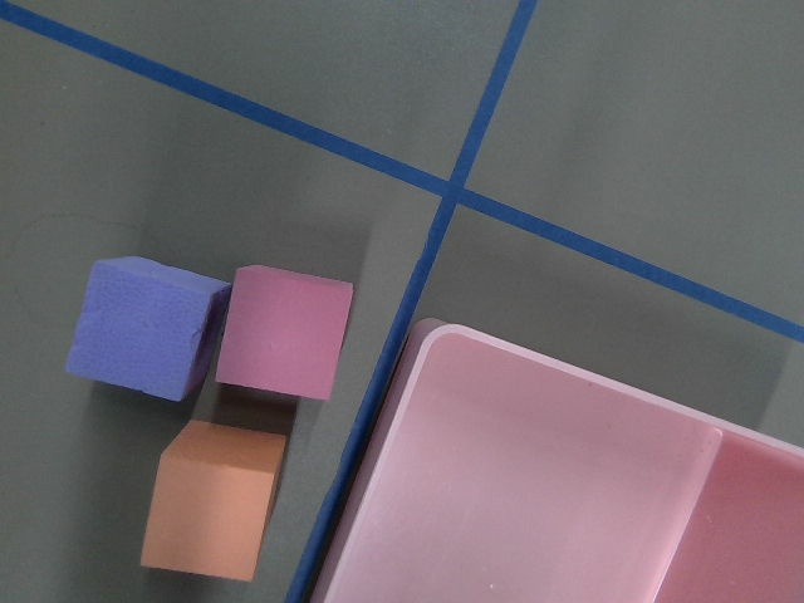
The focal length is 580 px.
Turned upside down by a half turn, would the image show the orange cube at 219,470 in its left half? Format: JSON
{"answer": "no"}
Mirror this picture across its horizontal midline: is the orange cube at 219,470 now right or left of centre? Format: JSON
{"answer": "left"}
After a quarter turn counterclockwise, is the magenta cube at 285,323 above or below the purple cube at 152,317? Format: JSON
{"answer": "above"}
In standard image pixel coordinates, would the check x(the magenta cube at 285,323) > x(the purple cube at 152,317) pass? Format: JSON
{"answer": "yes"}
